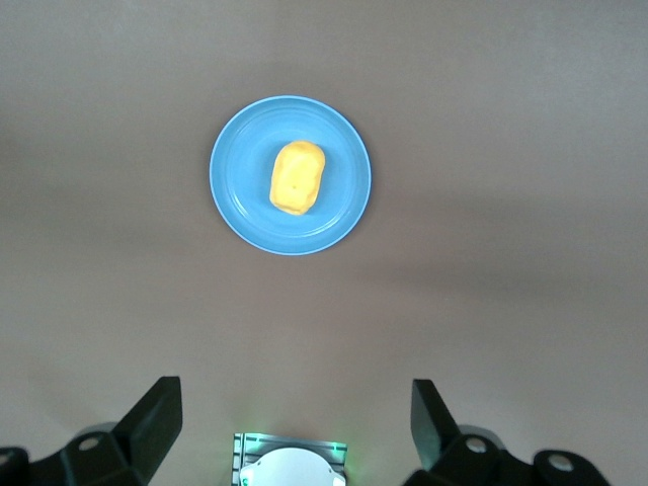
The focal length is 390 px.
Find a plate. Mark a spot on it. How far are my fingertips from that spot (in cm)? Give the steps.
Where the fingertips would meet: pixel (300, 387), depth ~ 16.4 cm
Plate: pixel (273, 122), depth ~ 47.7 cm
Forward = object depth - fingertip depth = 47.7 - 16.4 = 31.3 cm
Right of the fingertips ~ -5.3 cm
Down from the fingertips ~ -20.9 cm
Straight-line distance = sqrt(forward**2 + right**2 + down**2) = sqrt(31.3**2 + (-5.3)**2 + (-20.9)**2) = 38.0 cm
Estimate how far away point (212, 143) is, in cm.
49.1
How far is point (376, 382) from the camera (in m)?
0.622
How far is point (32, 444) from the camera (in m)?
0.681
